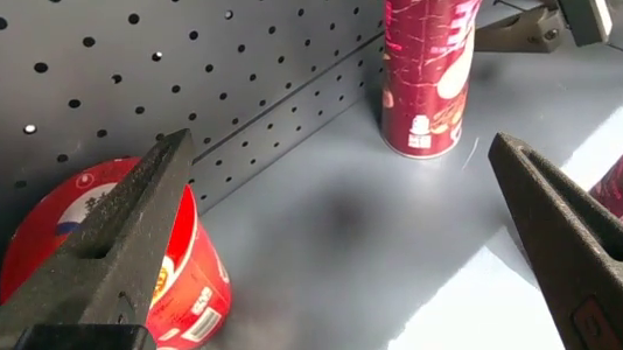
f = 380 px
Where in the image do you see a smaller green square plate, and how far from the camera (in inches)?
I don't see any smaller green square plate in this image.

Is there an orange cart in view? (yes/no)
No

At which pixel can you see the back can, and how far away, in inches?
column 428, row 56, 9in

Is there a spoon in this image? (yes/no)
No

